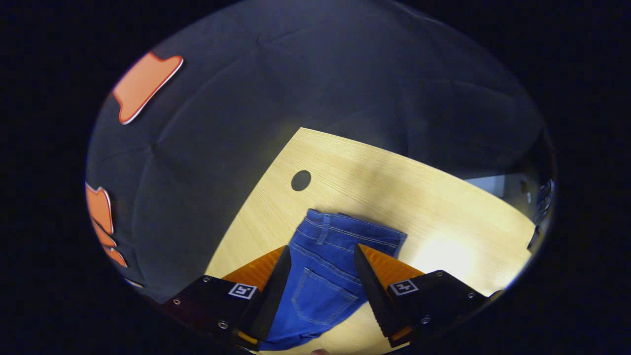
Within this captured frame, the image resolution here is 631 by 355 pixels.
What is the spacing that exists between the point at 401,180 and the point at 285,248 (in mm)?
227

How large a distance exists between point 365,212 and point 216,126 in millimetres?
373

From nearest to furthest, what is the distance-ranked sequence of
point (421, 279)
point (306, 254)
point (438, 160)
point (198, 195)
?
point (421, 279) < point (306, 254) < point (198, 195) < point (438, 160)

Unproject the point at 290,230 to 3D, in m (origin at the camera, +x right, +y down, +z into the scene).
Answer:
(-0.056, 0.120, 0.320)

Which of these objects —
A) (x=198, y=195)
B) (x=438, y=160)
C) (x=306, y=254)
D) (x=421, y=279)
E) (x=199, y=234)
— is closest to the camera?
(x=421, y=279)

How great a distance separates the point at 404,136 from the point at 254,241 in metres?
0.680

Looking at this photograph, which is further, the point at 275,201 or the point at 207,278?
the point at 275,201

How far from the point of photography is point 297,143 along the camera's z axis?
452 mm

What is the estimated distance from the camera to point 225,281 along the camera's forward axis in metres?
0.065

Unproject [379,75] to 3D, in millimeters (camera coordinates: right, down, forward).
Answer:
(201, -380, 364)

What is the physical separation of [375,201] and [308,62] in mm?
440

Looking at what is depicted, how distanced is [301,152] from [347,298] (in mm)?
395

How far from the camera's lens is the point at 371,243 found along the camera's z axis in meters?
0.214

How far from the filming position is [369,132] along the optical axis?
537 millimetres

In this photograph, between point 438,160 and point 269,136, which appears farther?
point 438,160

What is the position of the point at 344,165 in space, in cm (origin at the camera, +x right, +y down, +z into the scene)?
(5.9, -3.9, 33.1)

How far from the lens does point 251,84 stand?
28.7cm

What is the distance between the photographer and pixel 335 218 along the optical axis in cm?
25.9

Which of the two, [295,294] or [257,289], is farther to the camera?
[295,294]

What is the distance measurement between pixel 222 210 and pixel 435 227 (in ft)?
1.684

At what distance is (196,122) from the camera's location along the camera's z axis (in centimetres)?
24.2

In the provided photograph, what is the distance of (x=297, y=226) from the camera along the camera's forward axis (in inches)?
12.41

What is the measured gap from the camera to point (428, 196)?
0.702ft
